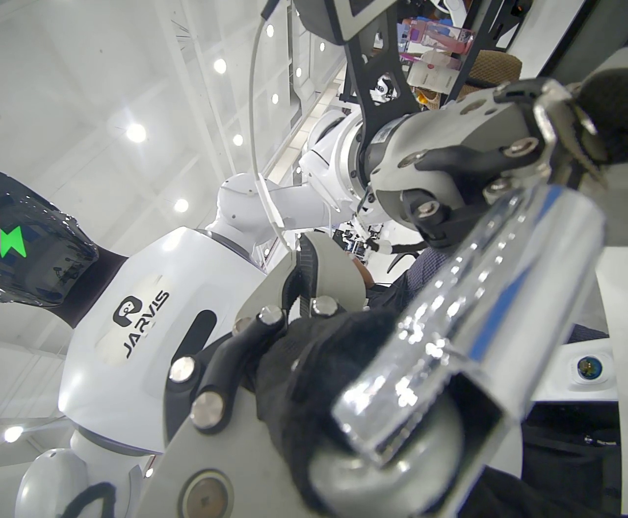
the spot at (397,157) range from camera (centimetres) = 11
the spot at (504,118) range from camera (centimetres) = 8
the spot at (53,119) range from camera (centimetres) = 253
